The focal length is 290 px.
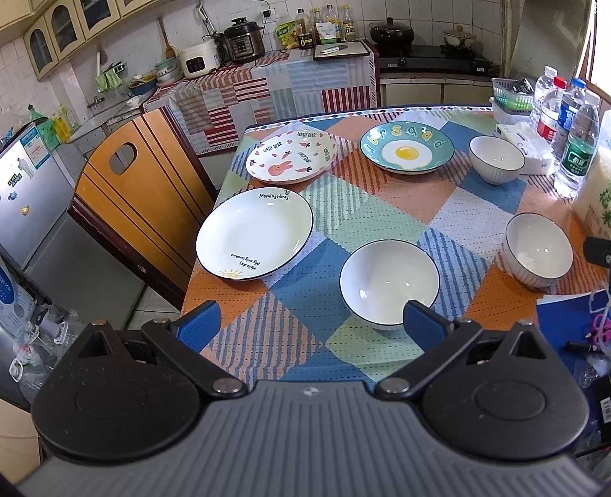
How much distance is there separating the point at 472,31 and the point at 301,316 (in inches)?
79.97

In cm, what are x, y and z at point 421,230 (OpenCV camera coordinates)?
(17.9, -0.9, 42.9)

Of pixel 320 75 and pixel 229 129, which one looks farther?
pixel 229 129

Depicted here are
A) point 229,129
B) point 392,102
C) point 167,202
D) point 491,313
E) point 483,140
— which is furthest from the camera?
point 229,129

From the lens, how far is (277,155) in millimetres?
634

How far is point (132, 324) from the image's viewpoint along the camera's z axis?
4.188 ft

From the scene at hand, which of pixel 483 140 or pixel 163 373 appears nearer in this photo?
pixel 163 373

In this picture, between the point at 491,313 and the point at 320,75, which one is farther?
the point at 320,75

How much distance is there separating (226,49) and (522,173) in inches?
65.65

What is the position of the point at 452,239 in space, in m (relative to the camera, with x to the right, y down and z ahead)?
(0.224, 0.004, 0.406)

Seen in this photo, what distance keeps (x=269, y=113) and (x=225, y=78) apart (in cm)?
31.1

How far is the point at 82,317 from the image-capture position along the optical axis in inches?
38.47

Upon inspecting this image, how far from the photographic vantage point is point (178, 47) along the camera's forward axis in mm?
1456

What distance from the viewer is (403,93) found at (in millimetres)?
1319

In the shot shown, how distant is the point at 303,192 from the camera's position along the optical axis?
1.779ft

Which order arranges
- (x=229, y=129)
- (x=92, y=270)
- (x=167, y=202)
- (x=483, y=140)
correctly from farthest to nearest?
(x=229, y=129)
(x=92, y=270)
(x=167, y=202)
(x=483, y=140)

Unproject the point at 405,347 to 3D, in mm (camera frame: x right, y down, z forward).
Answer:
(117, 136, 315)

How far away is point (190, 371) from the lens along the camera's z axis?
0.06 m

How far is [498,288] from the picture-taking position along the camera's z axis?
0.33 meters

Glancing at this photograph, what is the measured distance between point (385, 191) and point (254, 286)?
285 millimetres

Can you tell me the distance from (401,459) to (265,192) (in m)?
0.51

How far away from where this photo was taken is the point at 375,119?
2.282 feet

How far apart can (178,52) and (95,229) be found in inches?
65.22
